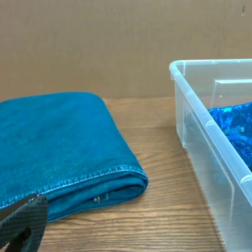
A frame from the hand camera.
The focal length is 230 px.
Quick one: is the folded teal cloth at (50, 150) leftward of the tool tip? Yep.
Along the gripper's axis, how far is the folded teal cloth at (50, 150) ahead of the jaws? Around 7.7 in.
